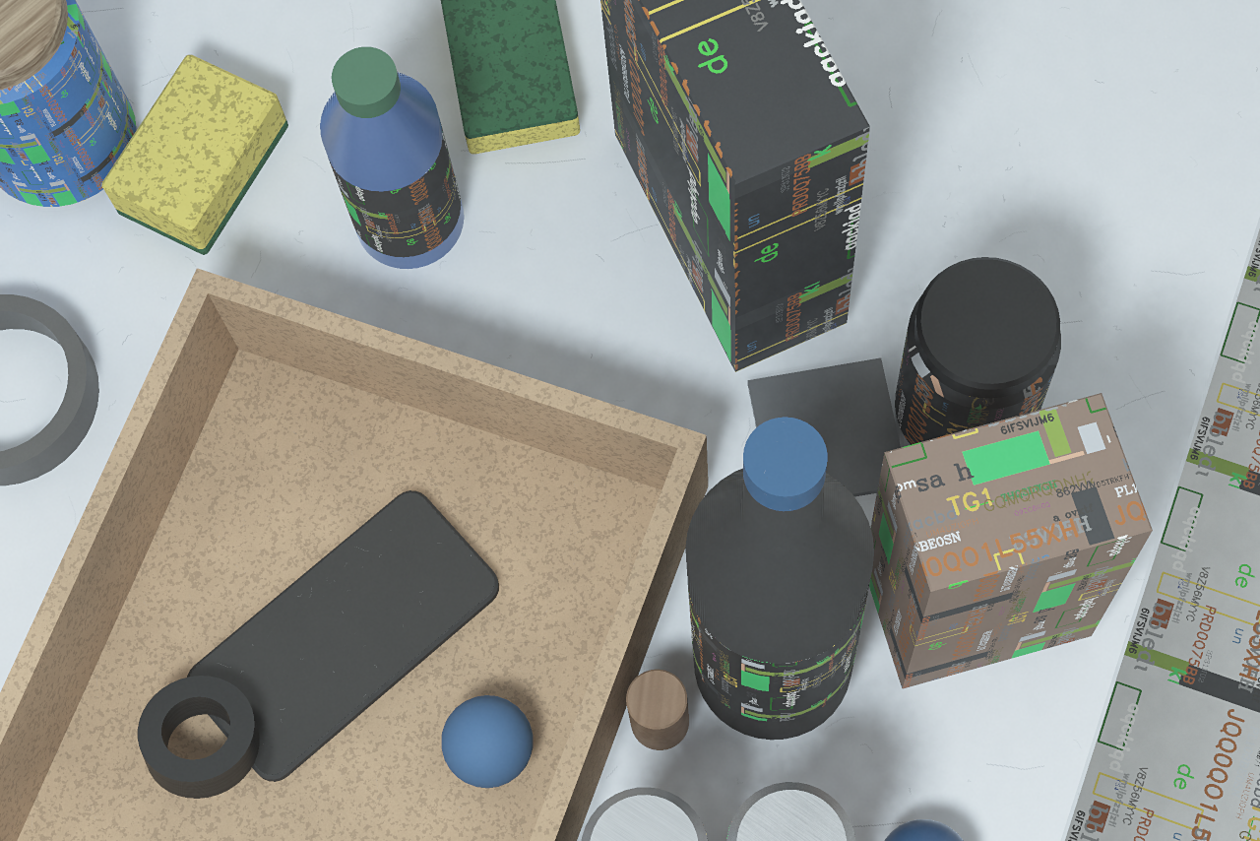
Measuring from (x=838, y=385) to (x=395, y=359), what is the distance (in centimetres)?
22.2

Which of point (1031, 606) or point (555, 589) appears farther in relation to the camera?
point (555, 589)

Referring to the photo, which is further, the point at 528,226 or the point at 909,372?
the point at 528,226

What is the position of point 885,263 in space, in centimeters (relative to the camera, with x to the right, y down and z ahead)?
(13.0, -8.0, 115.9)

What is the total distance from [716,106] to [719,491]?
0.166 meters

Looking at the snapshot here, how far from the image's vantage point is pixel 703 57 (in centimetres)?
96.0

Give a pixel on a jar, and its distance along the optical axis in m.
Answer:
(976, 349), 1.019 m

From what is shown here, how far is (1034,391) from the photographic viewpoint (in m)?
1.031

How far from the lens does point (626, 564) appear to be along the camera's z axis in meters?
1.107

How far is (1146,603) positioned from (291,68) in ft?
3.434

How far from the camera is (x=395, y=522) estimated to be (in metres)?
1.112

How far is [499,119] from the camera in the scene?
1.169 meters

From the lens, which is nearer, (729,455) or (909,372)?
(909,372)

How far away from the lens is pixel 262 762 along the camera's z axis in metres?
1.074

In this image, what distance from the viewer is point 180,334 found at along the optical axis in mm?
1081

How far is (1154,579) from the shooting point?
1981 millimetres

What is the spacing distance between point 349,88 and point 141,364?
8.40 inches

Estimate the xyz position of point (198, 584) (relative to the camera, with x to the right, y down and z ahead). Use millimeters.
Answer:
(-212, 80, 1114)

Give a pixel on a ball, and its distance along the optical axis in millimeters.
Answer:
(486,742), 1038 millimeters
